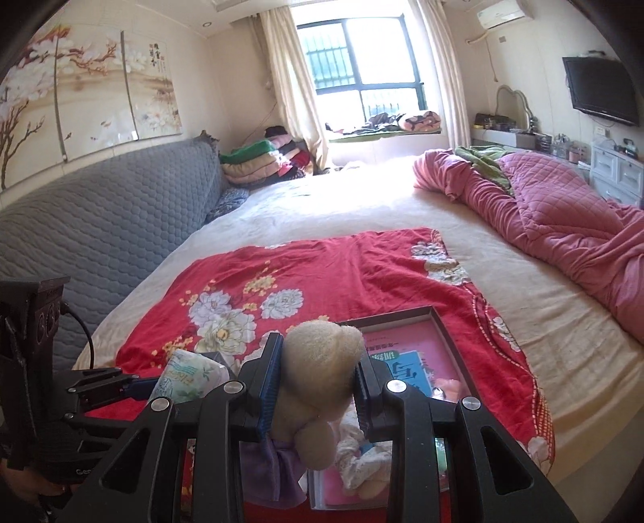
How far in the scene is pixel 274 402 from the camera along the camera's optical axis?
8.3cm

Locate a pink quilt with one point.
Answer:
[563, 217]

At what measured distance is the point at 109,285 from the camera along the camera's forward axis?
70.8cm

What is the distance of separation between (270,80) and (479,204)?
273.2cm

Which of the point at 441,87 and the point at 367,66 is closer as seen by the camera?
the point at 441,87

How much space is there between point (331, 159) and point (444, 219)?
7.378 feet

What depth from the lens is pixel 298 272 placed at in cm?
66.9

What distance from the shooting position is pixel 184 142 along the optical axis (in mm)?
1510

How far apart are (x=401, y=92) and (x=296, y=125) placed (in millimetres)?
1834

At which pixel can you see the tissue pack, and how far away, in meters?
(188, 376), 0.146 meters

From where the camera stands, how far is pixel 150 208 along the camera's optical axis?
100.6 centimetres

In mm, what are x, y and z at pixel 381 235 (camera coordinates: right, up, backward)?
(195, 122, -737)

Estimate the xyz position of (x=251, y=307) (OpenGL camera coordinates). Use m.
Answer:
(-0.158, -0.077, -0.578)

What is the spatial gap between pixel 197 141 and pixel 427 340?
2.084m

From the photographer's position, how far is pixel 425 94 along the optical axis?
105.80 inches

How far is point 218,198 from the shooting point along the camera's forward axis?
1663mm

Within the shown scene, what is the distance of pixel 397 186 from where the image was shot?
1.183m

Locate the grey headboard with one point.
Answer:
(100, 225)

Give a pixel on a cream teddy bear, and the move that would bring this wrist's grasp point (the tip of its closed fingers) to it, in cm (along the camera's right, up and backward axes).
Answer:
(322, 362), offset (0.1, 0.5, 4.3)

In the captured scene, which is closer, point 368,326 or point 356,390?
point 356,390

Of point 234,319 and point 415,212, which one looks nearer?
point 234,319
